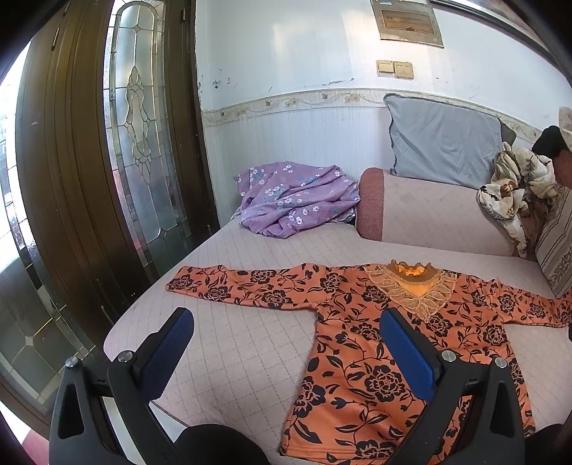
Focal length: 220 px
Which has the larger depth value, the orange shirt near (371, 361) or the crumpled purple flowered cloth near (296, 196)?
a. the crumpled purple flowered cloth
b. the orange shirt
a
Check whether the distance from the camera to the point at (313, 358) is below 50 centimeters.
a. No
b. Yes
b
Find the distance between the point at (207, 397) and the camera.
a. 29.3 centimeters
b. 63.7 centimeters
a
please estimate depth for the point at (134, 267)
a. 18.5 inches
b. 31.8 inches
b
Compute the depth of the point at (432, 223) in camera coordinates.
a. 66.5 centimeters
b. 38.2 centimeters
a
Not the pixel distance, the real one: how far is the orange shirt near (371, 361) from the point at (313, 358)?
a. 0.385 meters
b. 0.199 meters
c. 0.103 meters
c
